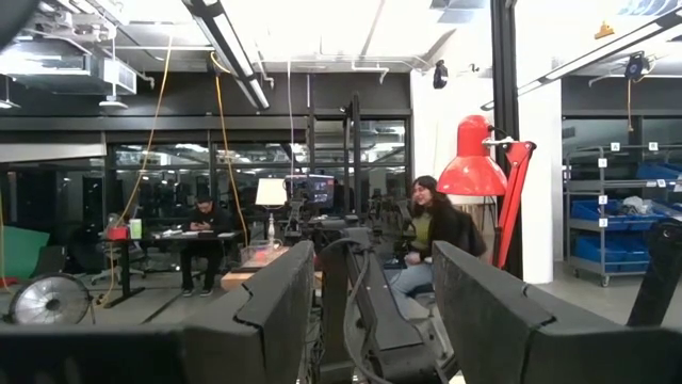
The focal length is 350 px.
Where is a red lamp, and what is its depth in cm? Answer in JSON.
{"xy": [472, 176], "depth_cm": 57.6}
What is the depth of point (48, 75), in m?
4.04
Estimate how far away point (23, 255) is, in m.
4.26
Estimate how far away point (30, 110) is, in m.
4.84
